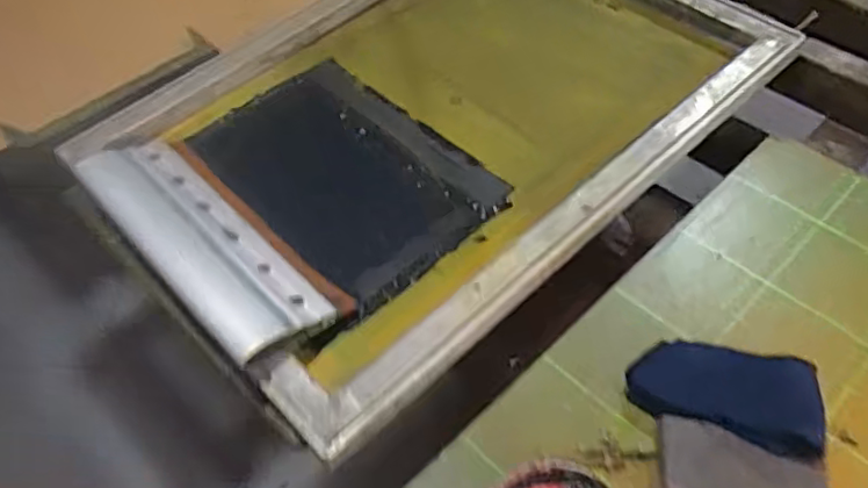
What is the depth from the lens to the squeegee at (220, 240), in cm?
67.1
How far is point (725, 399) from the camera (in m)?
0.563
